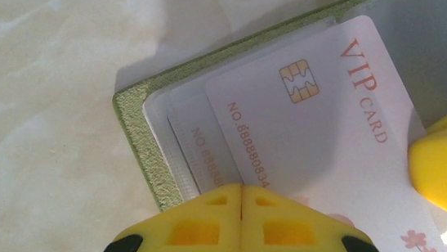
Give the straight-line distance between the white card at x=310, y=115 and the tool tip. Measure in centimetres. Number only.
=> 3.2
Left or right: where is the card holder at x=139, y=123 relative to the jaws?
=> left
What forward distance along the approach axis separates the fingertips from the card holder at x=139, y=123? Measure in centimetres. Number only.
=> 1.4
